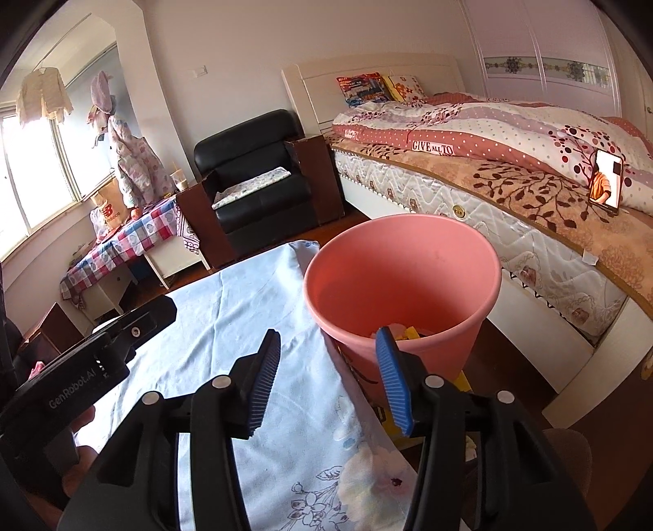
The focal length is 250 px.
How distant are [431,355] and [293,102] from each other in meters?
2.01

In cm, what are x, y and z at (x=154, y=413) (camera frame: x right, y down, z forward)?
(-5.4, 4.5, 5.4)

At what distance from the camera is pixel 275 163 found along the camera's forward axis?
1.66 meters

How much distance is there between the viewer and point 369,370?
251 millimetres

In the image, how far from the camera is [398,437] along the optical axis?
314mm

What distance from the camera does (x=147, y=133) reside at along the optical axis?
1.37m

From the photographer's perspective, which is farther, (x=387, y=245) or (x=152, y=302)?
(x=387, y=245)

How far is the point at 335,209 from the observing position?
1.51 meters

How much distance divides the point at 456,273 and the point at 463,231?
0.219 ft

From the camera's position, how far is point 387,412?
35.1cm

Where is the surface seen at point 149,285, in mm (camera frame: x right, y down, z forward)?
(-1420, 127, 1639)

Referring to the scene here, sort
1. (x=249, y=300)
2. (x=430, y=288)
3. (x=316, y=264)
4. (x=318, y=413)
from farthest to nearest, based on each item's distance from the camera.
(x=430, y=288) → (x=249, y=300) → (x=316, y=264) → (x=318, y=413)

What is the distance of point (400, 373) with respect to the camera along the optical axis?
0.271 ft

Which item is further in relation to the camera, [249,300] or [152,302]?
[249,300]

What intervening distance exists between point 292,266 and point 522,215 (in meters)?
0.44

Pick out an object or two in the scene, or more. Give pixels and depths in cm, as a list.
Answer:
- pink bin (408, 286): 39.5 cm

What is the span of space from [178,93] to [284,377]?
2.21 m

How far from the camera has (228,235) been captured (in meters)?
1.38
